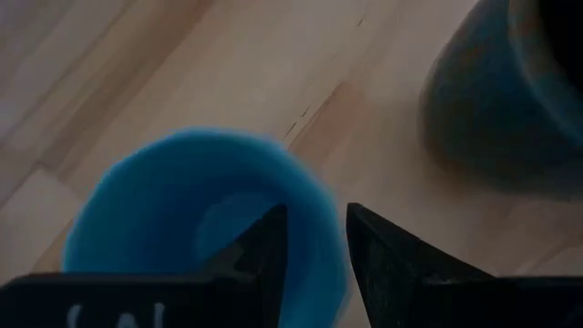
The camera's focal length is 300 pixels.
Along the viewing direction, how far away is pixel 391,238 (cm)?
Approximately 7.5 cm.
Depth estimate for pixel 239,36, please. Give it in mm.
It's roughly 209 mm from the lens.
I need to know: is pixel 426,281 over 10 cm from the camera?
No
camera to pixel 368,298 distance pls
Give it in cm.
Depth: 8.4 cm.
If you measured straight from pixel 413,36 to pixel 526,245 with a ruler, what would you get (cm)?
~15.9 cm
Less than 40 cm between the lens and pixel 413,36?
Yes
